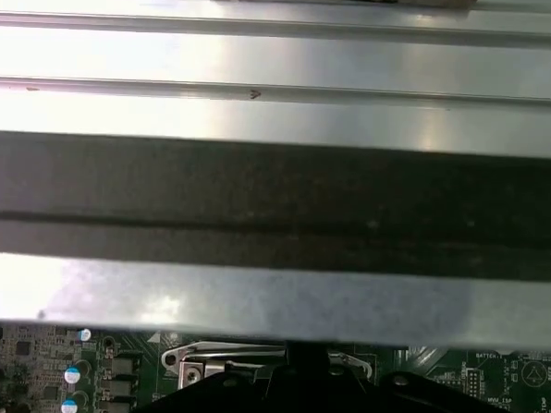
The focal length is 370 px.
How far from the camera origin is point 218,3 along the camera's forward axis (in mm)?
219

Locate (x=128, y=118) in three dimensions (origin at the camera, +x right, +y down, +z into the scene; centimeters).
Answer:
(-8.7, -5.2, 22.0)

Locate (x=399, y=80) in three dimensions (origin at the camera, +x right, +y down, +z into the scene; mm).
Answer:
(73, -74, 213)

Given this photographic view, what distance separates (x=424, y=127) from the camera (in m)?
0.214

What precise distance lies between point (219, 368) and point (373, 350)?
0.075 meters

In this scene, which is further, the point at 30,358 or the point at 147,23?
the point at 147,23

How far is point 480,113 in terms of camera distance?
21.3 cm

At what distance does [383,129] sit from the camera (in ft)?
0.705

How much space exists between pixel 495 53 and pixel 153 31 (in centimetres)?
20.3

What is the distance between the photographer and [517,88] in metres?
0.209

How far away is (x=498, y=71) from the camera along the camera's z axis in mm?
210

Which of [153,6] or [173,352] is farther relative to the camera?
[153,6]

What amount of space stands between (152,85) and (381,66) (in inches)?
5.37

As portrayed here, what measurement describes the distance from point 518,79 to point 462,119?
3.9 cm

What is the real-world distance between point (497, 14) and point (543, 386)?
0.674 feet

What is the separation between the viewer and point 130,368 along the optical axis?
17.5cm

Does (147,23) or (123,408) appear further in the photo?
(147,23)

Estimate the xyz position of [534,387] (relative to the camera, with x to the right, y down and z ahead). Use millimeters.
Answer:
(127, 89, 175)

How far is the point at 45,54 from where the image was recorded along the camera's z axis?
0.219 meters

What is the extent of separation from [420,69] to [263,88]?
9.3 cm

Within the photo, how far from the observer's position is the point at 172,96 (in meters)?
0.219
